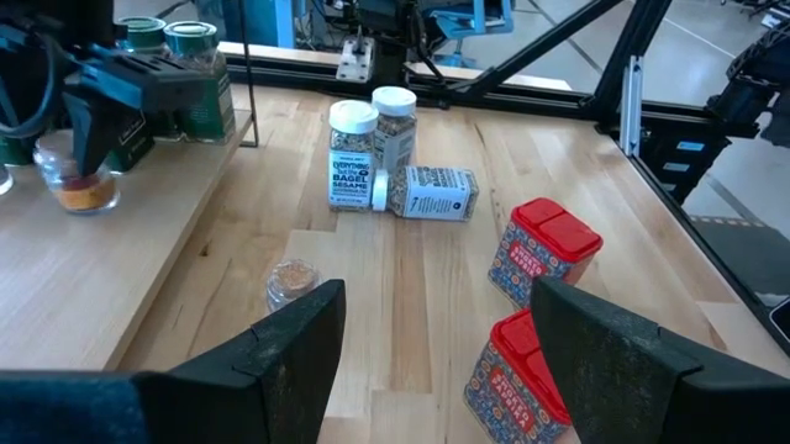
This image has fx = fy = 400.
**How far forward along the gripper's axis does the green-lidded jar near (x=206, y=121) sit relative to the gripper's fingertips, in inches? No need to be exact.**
12 inches

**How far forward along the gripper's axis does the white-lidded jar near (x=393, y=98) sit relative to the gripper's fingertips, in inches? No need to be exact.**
13 inches

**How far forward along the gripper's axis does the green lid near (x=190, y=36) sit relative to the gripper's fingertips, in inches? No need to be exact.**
11 inches

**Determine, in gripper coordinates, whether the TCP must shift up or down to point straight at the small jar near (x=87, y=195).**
down

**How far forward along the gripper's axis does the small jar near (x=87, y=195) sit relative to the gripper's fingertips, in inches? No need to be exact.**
8 inches

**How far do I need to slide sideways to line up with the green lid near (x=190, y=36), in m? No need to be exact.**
left by 0.19 metres

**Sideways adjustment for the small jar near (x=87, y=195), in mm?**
left by 251 millimetres

